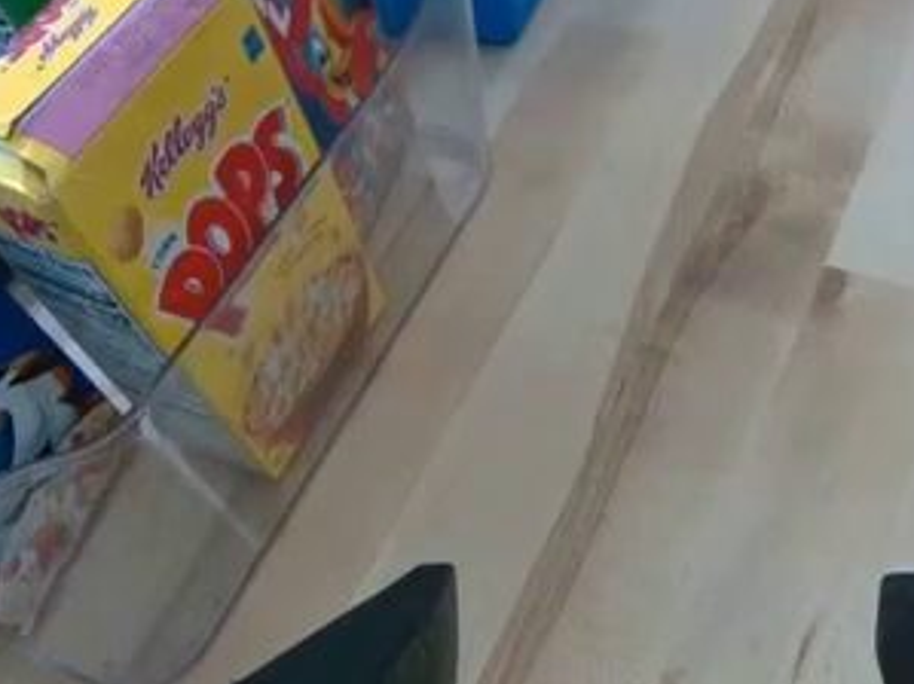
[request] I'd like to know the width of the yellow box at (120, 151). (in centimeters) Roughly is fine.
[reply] About 8 centimeters, judging by the image.
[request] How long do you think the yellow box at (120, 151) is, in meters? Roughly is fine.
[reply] My estimate is 0.12 meters.
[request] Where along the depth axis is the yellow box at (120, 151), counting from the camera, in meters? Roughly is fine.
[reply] Roughly 0.21 meters from the viewpoint.
